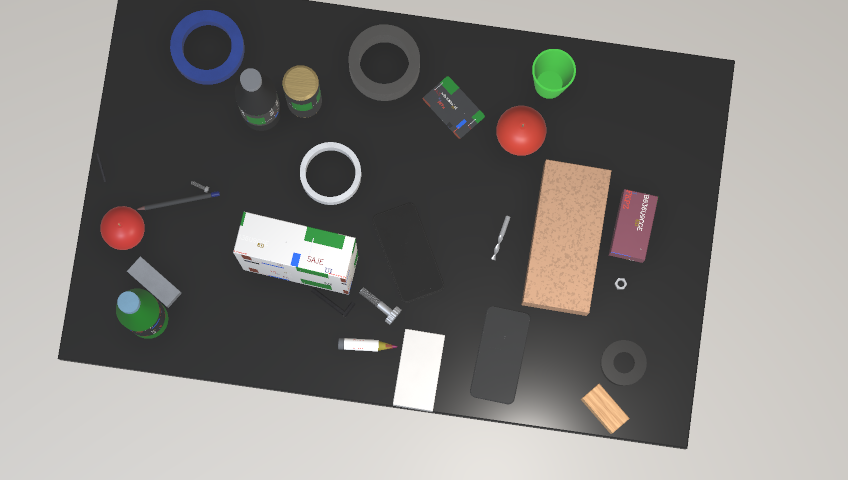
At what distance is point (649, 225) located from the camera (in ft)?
10.025

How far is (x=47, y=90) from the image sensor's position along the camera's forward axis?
3773 mm

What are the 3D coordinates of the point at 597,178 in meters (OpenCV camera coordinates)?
(0.261, -0.092, 3.053)

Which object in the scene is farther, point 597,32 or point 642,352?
point 597,32

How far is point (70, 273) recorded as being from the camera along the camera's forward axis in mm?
3726

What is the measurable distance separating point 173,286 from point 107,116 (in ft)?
0.937

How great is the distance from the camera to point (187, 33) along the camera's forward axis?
311.4 centimetres

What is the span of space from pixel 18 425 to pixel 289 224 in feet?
3.389

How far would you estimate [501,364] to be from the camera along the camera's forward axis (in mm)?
3051

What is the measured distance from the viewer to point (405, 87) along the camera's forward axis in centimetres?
306.8

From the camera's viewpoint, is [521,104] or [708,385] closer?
[521,104]

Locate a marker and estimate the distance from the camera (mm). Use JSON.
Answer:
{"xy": [363, 344], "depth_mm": 3044}

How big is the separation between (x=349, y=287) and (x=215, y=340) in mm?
219

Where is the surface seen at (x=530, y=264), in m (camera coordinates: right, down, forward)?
(0.159, 0.037, 3.033)

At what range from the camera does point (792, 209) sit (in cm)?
375.8

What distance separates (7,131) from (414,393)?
1142 mm

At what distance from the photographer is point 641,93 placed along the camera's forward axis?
3120 mm

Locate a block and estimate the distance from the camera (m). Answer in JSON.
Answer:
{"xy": [154, 282], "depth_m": 3.049}

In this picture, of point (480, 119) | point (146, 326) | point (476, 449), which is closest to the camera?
point (146, 326)
